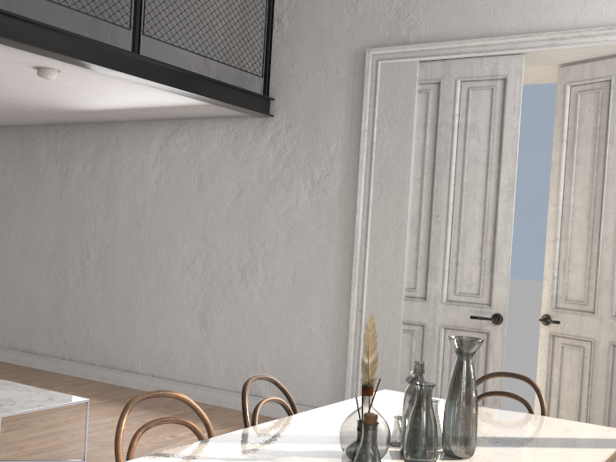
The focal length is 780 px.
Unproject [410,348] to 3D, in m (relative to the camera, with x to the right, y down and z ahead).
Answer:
(0.76, 0.87, 5.75)

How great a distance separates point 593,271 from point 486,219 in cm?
80

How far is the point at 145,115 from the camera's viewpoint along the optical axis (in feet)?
22.8

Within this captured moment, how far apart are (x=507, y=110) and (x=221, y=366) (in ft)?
10.3

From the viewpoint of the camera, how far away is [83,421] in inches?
229

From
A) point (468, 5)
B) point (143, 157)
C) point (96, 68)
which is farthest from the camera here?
point (143, 157)

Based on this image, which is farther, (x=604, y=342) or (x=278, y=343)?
(x=278, y=343)

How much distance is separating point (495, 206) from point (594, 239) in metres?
0.70

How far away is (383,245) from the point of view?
19.3ft

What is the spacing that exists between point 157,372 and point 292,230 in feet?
6.31

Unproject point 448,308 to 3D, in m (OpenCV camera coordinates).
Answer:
(1.01, 0.55, 5.59)

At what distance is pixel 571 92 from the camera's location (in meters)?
5.55

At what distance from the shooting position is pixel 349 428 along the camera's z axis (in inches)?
91.4

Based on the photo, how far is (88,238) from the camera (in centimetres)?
760

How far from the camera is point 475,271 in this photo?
551 centimetres

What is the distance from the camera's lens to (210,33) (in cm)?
687

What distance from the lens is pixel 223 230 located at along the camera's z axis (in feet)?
22.0

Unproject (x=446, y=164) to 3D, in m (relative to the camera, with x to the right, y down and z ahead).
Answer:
(1.00, -0.48, 5.65)

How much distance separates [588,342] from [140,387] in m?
3.95

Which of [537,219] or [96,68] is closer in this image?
[96,68]

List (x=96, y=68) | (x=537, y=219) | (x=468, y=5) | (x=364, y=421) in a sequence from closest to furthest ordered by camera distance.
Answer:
(x=364, y=421) → (x=96, y=68) → (x=468, y=5) → (x=537, y=219)

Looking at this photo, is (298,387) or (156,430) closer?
(156,430)

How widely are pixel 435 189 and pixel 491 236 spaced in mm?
543
